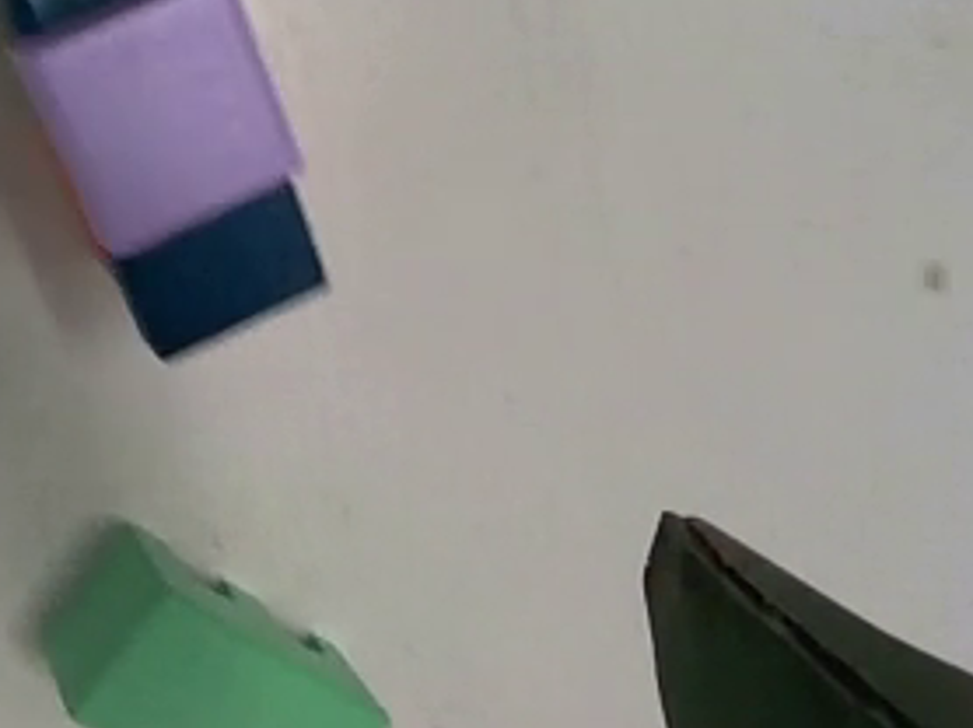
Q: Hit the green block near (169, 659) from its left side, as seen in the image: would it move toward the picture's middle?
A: Yes
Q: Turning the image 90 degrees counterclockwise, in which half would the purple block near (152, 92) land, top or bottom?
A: Bottom
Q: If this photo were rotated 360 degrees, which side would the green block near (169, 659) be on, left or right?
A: Left
